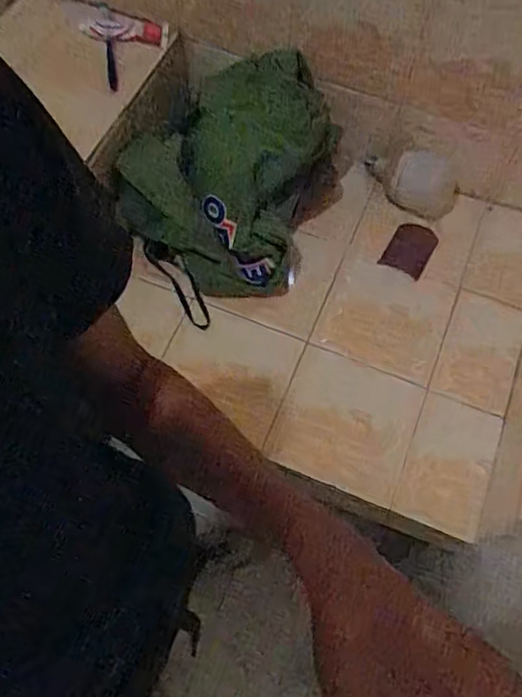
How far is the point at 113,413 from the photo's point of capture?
47.5 centimetres

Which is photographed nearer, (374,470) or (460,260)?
(374,470)

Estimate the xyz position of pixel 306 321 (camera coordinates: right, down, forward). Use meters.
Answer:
(0.074, -0.044, 0.945)

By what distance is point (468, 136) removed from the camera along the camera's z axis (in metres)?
0.964

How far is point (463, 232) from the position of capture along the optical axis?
1.034m

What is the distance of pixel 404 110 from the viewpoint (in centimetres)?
96.5

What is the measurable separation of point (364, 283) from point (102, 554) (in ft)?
2.137

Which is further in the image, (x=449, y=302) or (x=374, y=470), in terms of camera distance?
(x=449, y=302)

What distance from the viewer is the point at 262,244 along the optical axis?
36.47 inches

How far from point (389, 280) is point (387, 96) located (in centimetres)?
30.3

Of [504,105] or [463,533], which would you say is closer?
[463,533]

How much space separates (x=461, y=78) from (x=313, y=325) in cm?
44.0

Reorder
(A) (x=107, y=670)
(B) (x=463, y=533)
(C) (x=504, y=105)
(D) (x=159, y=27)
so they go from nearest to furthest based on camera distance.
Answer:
1. (A) (x=107, y=670)
2. (B) (x=463, y=533)
3. (C) (x=504, y=105)
4. (D) (x=159, y=27)

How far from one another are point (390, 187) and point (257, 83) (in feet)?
0.994

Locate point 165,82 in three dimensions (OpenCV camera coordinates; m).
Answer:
(-0.161, -0.447, 0.981)

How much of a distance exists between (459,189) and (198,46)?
51.1cm

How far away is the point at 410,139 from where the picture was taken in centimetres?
99.8

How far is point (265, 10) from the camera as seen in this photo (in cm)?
94.8

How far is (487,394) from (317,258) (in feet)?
1.156

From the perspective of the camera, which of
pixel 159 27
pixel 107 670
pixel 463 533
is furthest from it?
pixel 159 27

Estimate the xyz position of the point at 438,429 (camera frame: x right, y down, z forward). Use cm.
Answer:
(26.4, 12.0, 86.9)

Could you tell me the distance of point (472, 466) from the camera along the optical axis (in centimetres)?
83.2

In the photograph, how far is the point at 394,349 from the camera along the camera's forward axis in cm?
93.3
